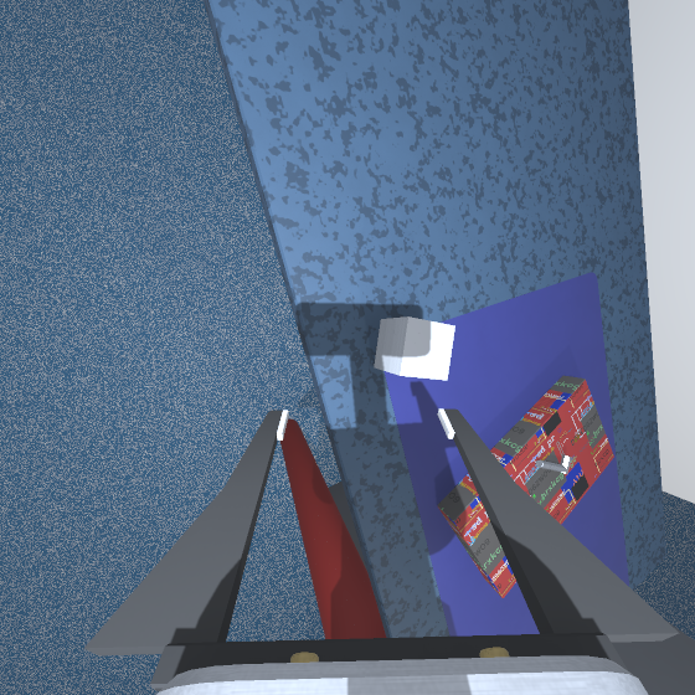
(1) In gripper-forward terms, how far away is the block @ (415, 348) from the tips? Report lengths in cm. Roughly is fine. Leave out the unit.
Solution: 9
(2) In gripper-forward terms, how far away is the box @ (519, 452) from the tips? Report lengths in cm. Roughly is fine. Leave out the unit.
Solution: 9
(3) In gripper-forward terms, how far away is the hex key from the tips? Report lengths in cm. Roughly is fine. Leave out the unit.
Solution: 9
